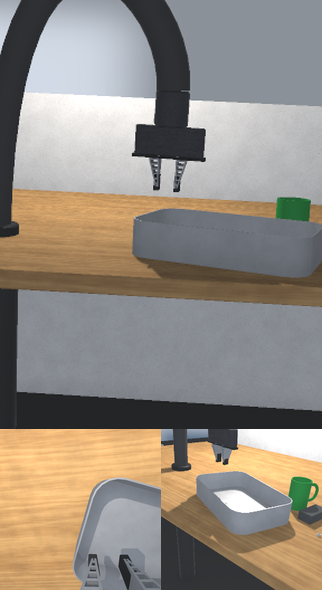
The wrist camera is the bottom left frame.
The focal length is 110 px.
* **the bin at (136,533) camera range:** 9.1 in.
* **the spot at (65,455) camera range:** 8.2 in.
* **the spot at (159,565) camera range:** 9.6 in.
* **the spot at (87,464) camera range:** 8.2 in.
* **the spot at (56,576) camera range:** 10.8 in.
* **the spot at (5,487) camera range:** 9.0 in.
